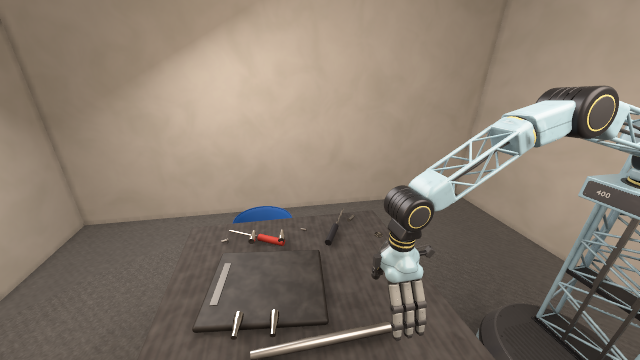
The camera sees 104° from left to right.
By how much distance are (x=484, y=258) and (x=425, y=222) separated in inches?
82.25

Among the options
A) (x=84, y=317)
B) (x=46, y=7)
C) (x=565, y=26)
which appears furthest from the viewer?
(x=565, y=26)

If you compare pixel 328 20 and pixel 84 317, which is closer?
pixel 84 317

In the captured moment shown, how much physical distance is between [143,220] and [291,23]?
237.1cm

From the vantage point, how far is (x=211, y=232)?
1.117 m

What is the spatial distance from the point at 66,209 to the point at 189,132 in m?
1.262

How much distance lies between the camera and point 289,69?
7.520 ft

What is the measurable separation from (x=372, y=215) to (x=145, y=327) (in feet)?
4.931

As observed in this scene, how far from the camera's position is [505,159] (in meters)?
2.614

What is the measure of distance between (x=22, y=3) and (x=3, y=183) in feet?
4.132

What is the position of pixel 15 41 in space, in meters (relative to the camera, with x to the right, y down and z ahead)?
(-2.209, -1.005, 1.813)

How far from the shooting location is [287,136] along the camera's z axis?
8.305ft

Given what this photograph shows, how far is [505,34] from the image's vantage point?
2.529 m

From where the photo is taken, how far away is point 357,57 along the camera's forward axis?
7.820 feet

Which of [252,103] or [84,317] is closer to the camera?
[84,317]

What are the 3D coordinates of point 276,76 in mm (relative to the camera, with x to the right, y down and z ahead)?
(-399, -949, 2291)

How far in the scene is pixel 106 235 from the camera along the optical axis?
7.523ft

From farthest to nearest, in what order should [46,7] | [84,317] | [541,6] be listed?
1. [541,6]
2. [46,7]
3. [84,317]

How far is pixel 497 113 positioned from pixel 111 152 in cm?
381.2

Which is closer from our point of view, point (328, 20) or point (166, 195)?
point (328, 20)

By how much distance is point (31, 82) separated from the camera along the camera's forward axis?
6.307ft

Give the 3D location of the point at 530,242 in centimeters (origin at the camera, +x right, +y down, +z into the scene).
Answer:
(200.3, 59.5, 237.9)

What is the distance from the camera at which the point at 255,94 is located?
2.311 meters
